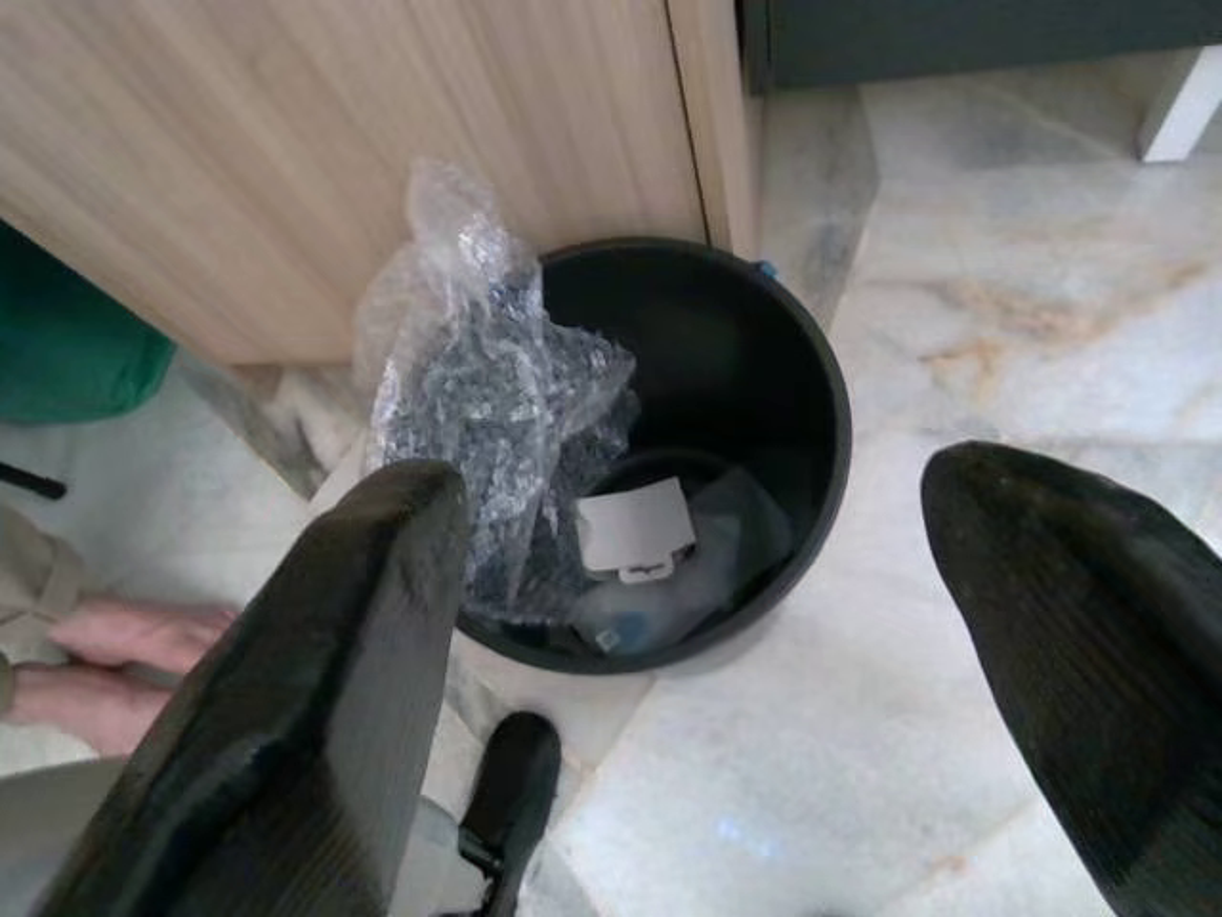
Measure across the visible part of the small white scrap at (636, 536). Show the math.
Actual span: about 7.6 cm
Edges: (626, 491), (646, 581)
Span in pixels = sqrt((646 - 626)^2 + (581 - 491)^2) = 92 px
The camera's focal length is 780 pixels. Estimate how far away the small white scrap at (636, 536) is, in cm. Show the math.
Depth = focal length * actual span / span in pixels = 780 * 7.6 / 92 = 64.4 cm
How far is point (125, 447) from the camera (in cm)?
89.8
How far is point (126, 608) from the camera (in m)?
0.71
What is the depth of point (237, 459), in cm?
85.3
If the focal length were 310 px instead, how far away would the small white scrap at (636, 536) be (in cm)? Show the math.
Depth = focal length * actual span / span in pixels = 310 * 7.6 / 92 = 25.6 cm
